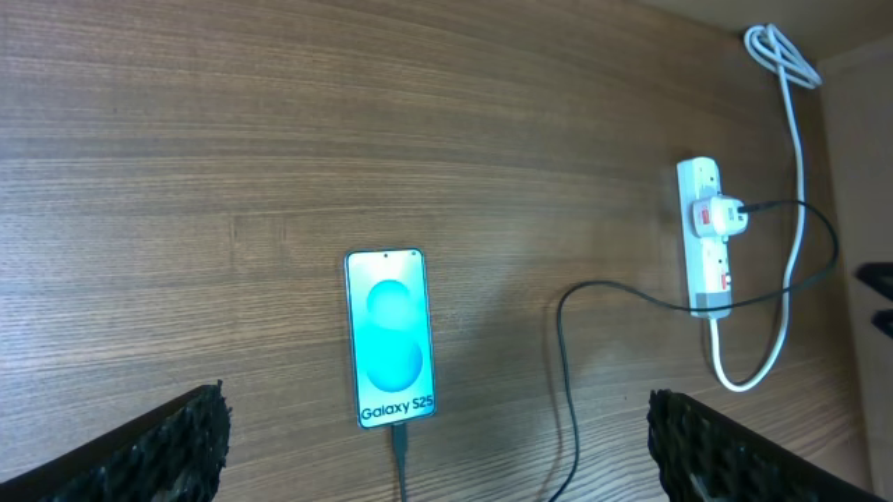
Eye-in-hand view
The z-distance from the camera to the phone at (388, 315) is 384mm.
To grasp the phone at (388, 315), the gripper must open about 68mm.
